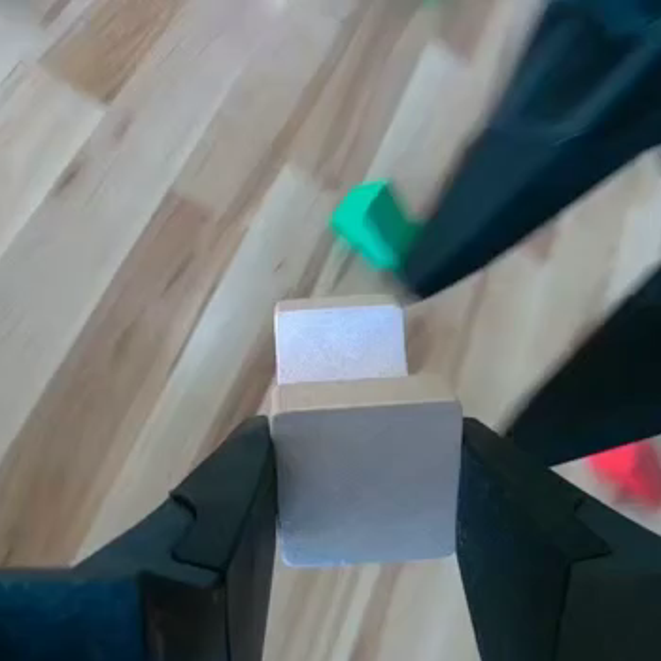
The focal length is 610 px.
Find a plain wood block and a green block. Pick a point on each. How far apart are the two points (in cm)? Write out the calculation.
Plain wood block: at (367, 433), depth ~ 9.4 cm
Green block: at (371, 223), depth ~ 31.7 cm
Gap across the image ~ 8.0 cm
Depth gap = 31.7 - 9.4 = 22.3 cm
Distance = sqrt(gap across the image**2 + depth gap**2) = sqrt(8.0**2 + 22.3**2) = 23.7 cm
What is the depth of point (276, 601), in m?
0.27
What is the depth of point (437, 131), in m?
0.38
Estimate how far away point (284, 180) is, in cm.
32.8
